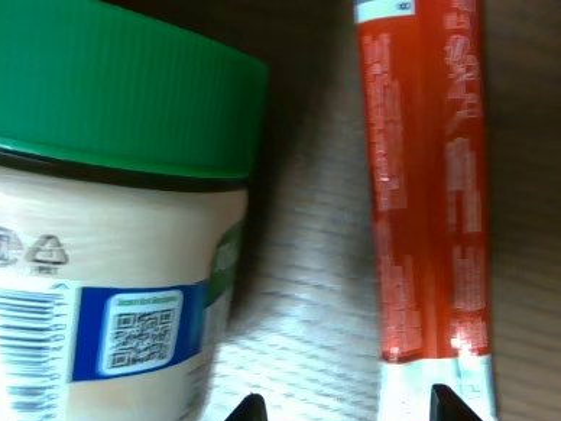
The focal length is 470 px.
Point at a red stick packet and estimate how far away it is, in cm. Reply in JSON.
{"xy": [417, 33], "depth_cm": 11.3}
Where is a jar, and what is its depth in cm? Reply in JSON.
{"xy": [70, 113], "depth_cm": 6.5}
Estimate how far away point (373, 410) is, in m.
0.139
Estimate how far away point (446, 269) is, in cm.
12.5
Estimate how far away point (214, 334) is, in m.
0.100
